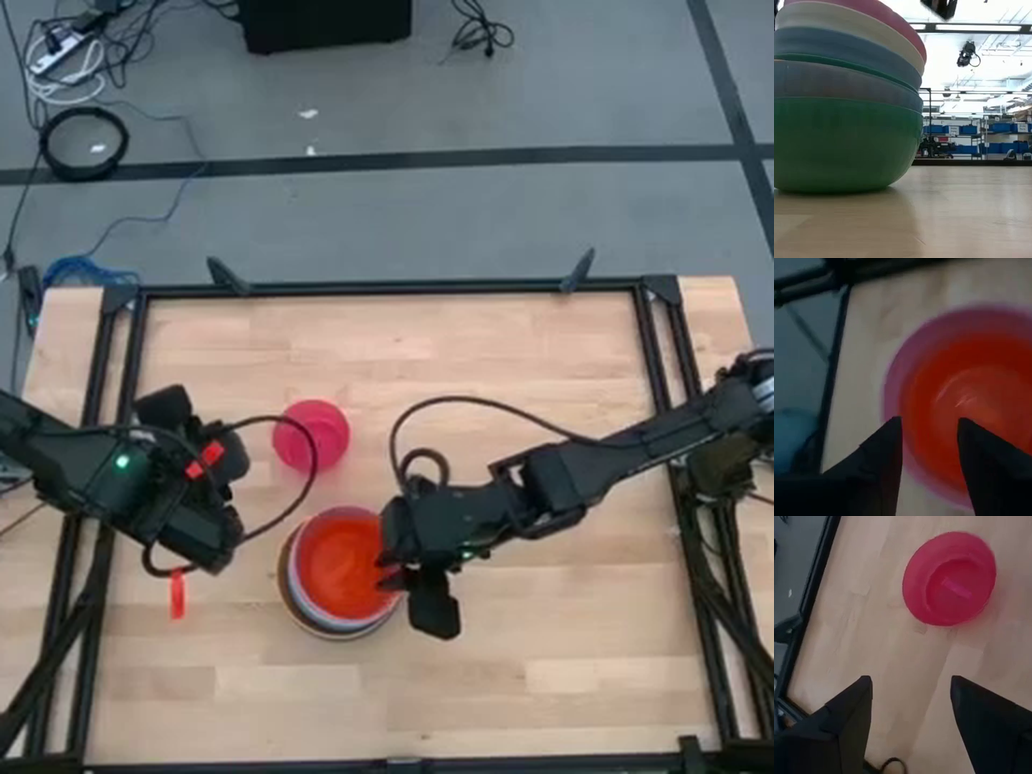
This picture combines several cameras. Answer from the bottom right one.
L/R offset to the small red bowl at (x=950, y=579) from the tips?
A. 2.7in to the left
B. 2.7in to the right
B
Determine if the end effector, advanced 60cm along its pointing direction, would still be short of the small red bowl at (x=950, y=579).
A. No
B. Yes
A
